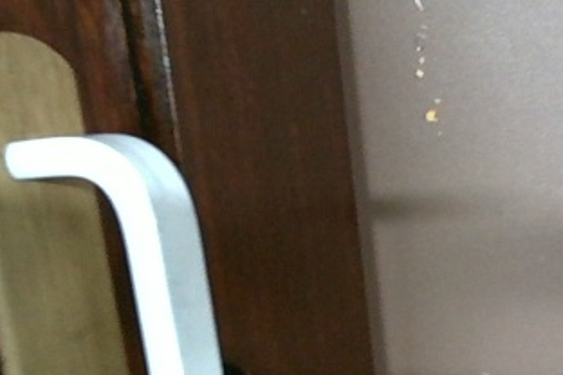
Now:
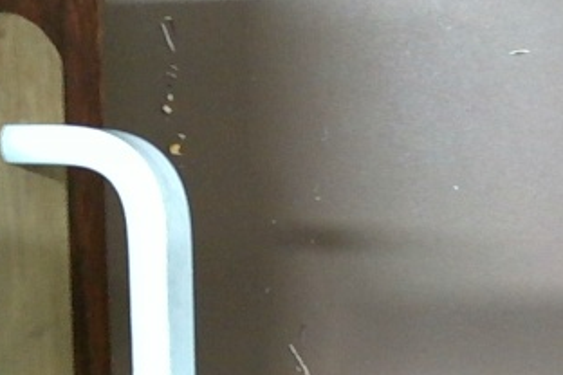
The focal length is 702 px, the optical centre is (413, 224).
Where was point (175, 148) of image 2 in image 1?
[431, 115]
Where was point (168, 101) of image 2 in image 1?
[420, 65]
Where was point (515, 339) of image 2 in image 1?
out of view
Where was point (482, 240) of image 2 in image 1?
out of view
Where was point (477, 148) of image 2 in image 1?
out of view
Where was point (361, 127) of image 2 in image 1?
out of view
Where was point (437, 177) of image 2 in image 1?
out of view
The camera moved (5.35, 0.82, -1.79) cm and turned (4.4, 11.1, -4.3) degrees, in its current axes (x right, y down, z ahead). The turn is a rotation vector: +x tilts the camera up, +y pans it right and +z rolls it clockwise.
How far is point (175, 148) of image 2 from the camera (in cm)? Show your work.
Match in image 1: (431, 115)
Lens distortion: small
With the camera's turn undone = (431, 115) rotated by (-4.4, -11.1, 4.3) degrees = (301, 165)
Parallax in x = 301 − 175 = 126 px
Pixels from centre = 301 − 413 = -112 px
Depth = (focal length × move right − pixels from centre × move ahead) ÷ parallax = (702 × 5.35 − (-112) × (-1.79)) ÷ 126 = (3755.7 − 200.48) ÷ 126 = 3555.22 ÷ 126 = 28.2 cm
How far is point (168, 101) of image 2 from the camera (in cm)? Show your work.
Match in image 1: (420, 65)
Lens distortion: small
With the camera's turn undone = (420, 65) rotated by (-4.4, -11.1, 4.3) degrees = (294, 115)
Parallax in x = 294 − 168 = 126 px
Pixels from centre = 294 − 413 = -119 px
Depth = (focal length × move right − pixels from centre × move ahead) ÷ parallax = (702 × 5.35 − (-119) × (-1.79)) ÷ 126 = (3755.7 − 213.01) ÷ 126 = 3542.69 ÷ 126 = 28.1 cm
